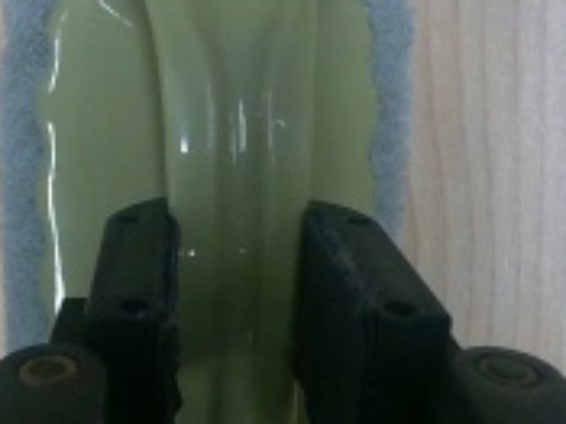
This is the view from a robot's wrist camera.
Q: Determine whether the spot at pixel [24, 399] is positioned at a distance of less than 10 cm from the camera. Answer in JSON.
A: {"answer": true}
Q: camera to the spot at pixel [441, 30] distance pls
In centimetres, please. Answer in JSON.
A: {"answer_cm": 18.7}
Q: Checking: how far is the spot at pixel [211, 118] from my camera right now? In centimetres, please. Answer in JSON.
A: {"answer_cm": 9.9}
Q: How far is the spot at pixel [493, 150] from me, looking through this camera? In centimetres, please. Answer in JSON.
A: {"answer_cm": 18.6}
Q: distance from the spot at pixel [92, 351] to the spot at pixel [493, 150]? In centimetres, please. Answer in JSON.
A: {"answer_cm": 13.6}
